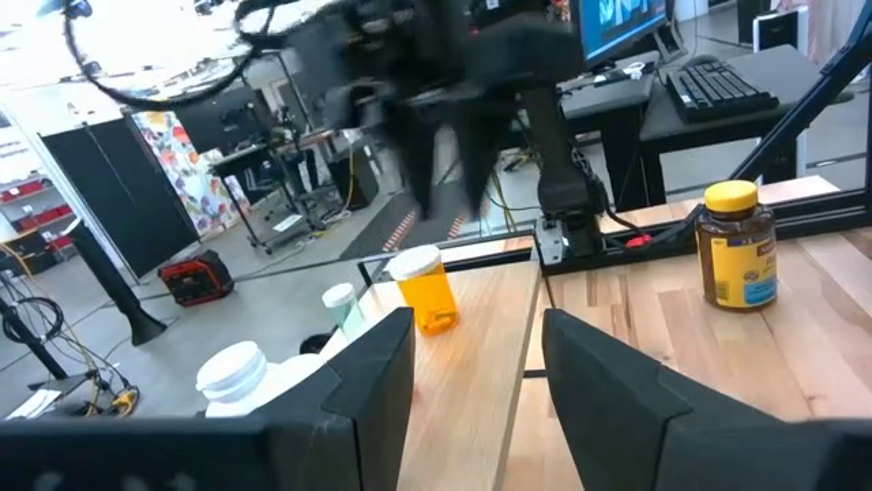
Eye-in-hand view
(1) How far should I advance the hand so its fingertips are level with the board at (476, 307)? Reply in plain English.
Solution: The board at (476, 307): 255 mm.
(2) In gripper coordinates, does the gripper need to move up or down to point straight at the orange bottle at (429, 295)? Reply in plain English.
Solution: The gripper should go down.
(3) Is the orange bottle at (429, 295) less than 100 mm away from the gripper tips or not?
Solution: No.
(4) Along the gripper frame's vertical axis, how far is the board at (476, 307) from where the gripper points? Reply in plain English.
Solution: Shift 127 mm down.
